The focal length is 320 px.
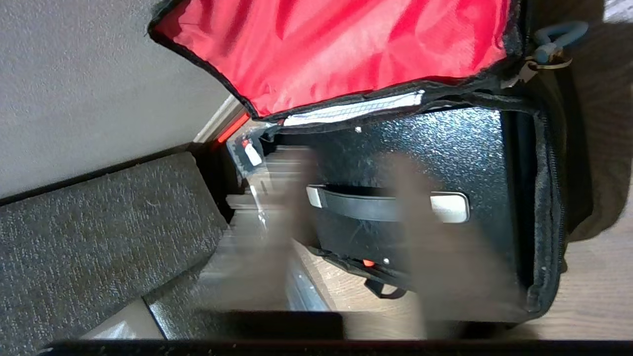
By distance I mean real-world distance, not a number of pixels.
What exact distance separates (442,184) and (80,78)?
396 millimetres

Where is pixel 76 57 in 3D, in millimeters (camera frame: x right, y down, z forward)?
(-241, -123, 318)

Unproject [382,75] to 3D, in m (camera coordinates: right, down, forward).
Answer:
(0.056, -0.091, 0.276)

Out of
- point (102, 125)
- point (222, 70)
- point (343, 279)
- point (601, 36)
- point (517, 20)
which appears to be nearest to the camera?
point (517, 20)

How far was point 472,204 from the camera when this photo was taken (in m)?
0.248

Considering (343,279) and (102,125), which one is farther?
(343,279)

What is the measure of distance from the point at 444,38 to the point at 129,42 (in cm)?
31.2

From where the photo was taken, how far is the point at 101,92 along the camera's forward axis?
398 mm

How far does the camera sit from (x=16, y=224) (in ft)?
1.797

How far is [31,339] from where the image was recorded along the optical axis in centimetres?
52.3

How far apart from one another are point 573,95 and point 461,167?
6.48 inches

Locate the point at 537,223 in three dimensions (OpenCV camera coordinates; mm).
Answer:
(157, 31, 225)

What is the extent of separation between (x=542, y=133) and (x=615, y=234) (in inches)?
8.55

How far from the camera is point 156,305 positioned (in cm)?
66.1

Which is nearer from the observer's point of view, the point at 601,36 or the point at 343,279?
the point at 601,36

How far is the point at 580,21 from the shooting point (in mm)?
281

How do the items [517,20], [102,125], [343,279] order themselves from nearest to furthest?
[517,20] < [102,125] < [343,279]

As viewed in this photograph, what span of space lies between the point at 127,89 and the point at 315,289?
0.586 metres

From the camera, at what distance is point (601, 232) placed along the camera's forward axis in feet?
1.095

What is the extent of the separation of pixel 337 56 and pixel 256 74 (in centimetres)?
11.2

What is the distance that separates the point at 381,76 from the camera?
0.277m

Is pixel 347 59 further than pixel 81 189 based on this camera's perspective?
No

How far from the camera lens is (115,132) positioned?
538 mm
